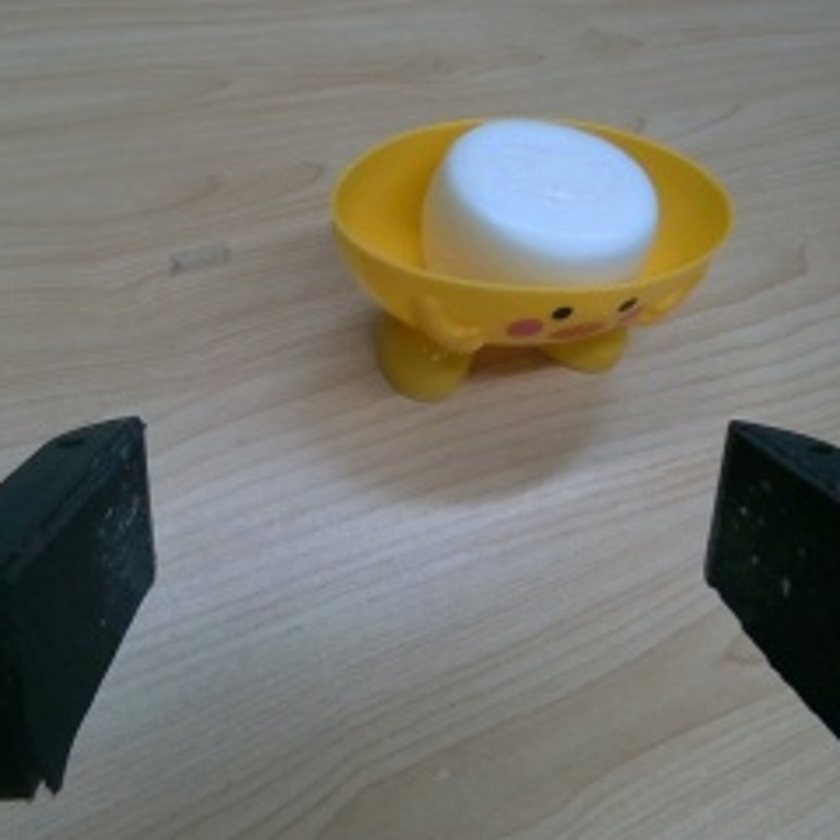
Robot gripper fingers open to 13 cm: is the round white soap-like puck at (540, 201) narrow enough to fit between them?
Answer:
Yes.
To move the round white soap-like puck at (540, 201) onto the spot where the yellow bowl at (453, 313) is, which way and how far in camera left/right, up/down and forward/back? (in centimetres) Roughly is fine.
Answer:
2 cm to the left, then 3 cm down, then 0 cm back.
